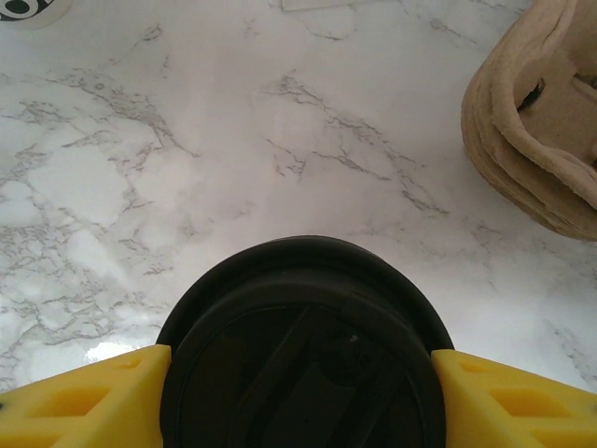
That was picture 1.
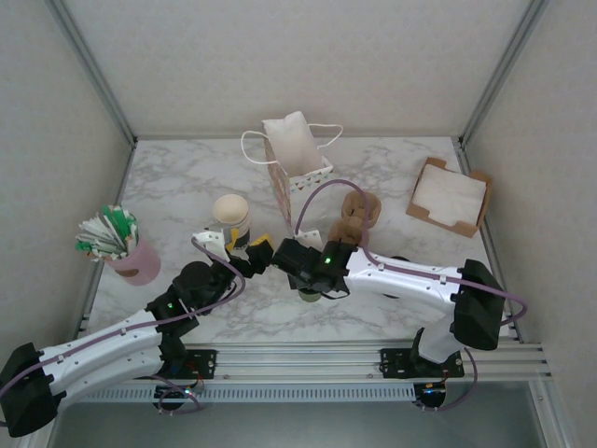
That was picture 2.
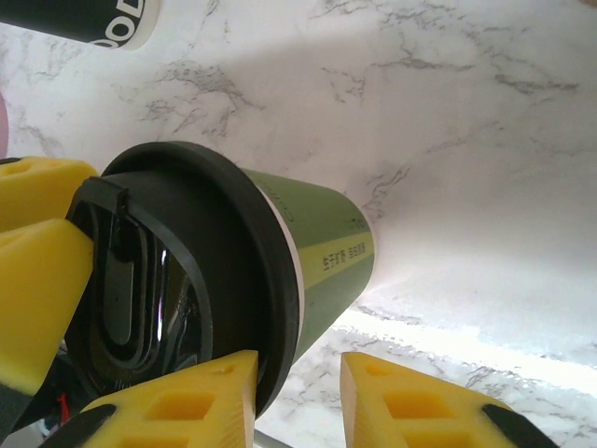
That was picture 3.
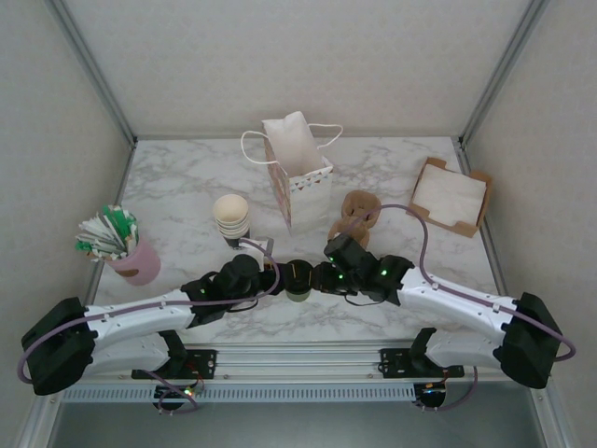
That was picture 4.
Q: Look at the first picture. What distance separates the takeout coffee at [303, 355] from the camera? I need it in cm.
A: ~8.1 cm
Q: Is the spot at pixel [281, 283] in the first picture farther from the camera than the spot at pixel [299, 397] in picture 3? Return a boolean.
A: false
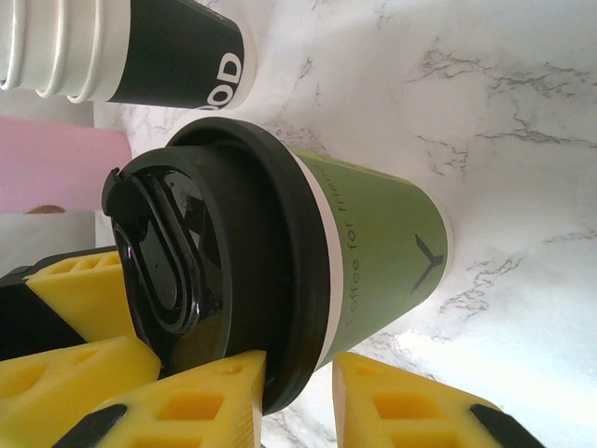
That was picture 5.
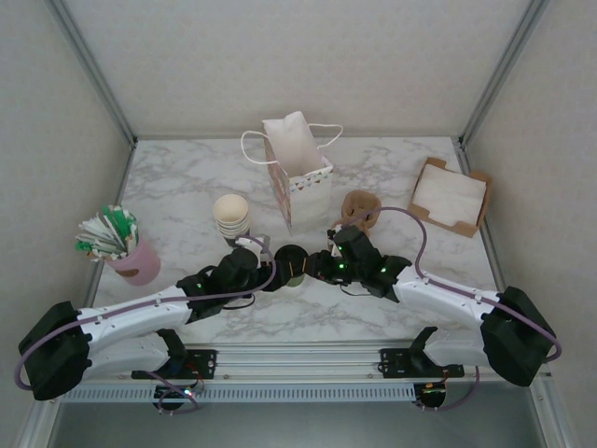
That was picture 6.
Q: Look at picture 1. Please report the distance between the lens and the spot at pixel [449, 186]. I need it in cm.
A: ~21.5 cm
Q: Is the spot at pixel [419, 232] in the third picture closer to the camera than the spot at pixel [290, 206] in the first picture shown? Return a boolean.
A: true
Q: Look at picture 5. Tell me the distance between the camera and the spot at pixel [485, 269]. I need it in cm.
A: ~15.8 cm
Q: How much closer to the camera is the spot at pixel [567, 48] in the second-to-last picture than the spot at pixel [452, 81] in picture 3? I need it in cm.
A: 3.0 cm
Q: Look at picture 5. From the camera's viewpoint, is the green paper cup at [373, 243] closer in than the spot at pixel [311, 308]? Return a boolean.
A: false
